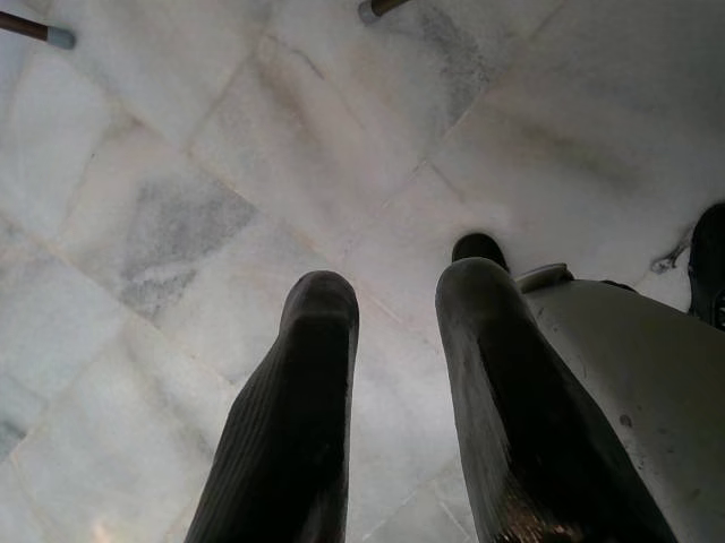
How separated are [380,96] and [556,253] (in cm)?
31.4

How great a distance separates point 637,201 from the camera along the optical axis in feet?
1.942

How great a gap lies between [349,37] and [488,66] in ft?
0.608

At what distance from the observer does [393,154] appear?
0.621 metres

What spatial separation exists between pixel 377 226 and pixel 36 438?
671 mm

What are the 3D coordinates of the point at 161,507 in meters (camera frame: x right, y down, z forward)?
(-0.335, 0.389, 0.754)

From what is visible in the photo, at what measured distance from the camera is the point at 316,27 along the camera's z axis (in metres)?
0.609

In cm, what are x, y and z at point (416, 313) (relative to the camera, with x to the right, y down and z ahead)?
(7.0, 6.1, 65.0)

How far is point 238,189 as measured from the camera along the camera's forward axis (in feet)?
2.154

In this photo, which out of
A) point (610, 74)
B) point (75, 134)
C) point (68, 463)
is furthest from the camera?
point (68, 463)

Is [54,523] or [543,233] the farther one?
[54,523]

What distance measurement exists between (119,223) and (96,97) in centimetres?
18.2

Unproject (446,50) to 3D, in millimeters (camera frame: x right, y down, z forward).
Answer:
(104, -284, 595)

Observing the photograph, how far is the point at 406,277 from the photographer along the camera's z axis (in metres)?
0.644

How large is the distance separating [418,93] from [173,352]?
1.714 ft

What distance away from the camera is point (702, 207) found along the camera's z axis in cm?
58.4

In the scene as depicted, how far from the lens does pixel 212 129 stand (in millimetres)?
648

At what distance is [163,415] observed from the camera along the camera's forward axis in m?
0.729

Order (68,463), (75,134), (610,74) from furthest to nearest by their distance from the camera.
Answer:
(68,463), (75,134), (610,74)

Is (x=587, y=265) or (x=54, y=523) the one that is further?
(x=54, y=523)

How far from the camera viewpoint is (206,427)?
0.721m

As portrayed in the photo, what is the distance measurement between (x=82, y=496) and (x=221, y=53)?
2.444 feet

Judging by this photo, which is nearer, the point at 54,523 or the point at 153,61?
the point at 153,61
